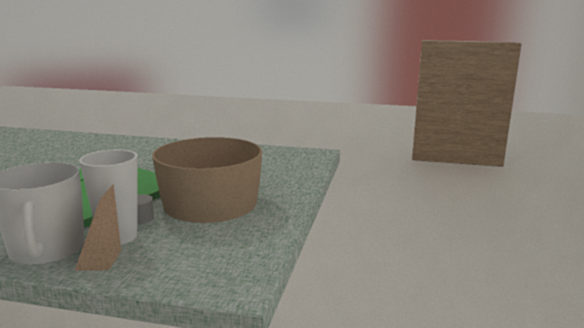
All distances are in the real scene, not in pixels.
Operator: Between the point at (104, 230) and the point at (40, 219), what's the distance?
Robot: 7.8 cm
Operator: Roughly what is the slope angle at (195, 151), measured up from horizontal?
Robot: 85 deg
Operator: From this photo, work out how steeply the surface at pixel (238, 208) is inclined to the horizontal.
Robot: 81 deg
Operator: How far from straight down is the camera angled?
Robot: 71 deg
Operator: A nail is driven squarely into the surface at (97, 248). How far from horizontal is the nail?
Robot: 0 deg
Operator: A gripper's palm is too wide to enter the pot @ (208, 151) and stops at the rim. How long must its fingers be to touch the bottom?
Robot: 8.2 cm
